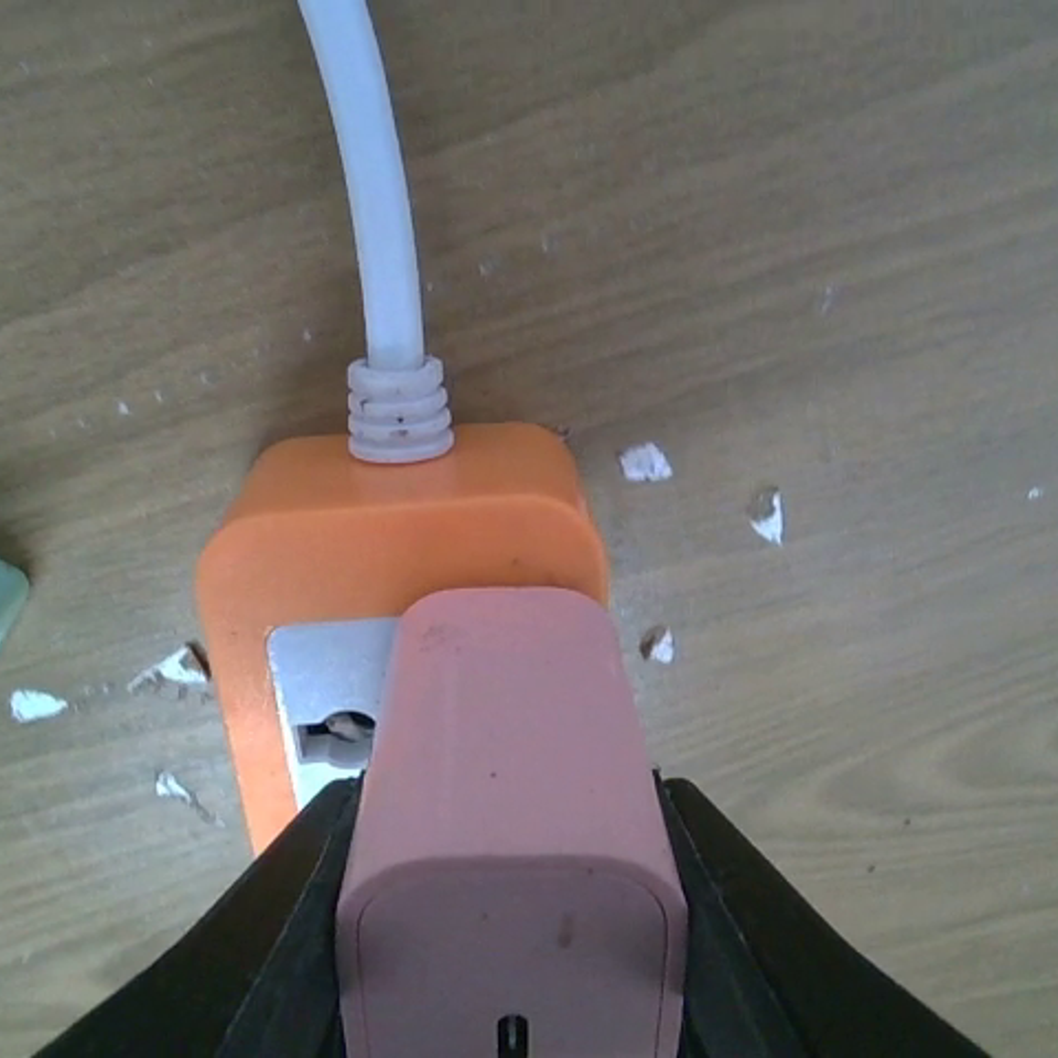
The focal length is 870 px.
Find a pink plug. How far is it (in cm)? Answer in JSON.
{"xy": [512, 904], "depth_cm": 6.8}
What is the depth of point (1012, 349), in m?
0.126
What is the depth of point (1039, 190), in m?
0.117
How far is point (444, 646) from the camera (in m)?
0.092
